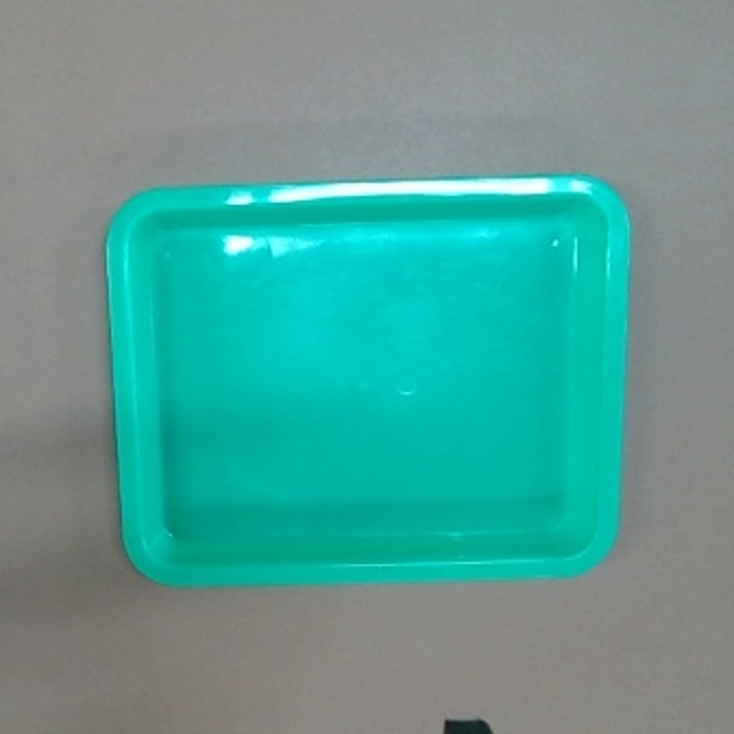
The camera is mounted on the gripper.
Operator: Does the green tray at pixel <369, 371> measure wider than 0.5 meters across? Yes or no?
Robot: No.
